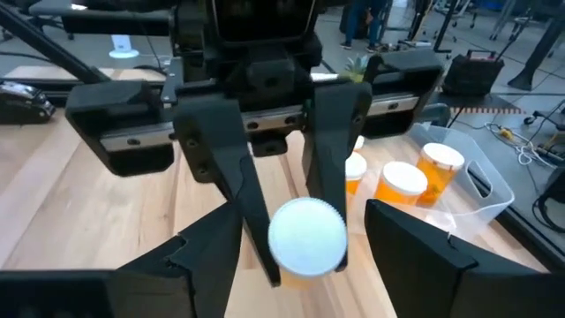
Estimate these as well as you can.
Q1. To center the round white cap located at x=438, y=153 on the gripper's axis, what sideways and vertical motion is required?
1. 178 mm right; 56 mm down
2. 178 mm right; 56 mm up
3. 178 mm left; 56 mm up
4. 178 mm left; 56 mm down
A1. 1. 178 mm right; 56 mm down

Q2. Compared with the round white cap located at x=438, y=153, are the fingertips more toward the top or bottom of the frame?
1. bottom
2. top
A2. 1. bottom

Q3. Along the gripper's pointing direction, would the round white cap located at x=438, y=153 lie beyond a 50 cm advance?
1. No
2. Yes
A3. 1. No

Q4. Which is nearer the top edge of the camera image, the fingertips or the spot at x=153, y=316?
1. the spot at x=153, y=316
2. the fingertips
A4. 2. the fingertips

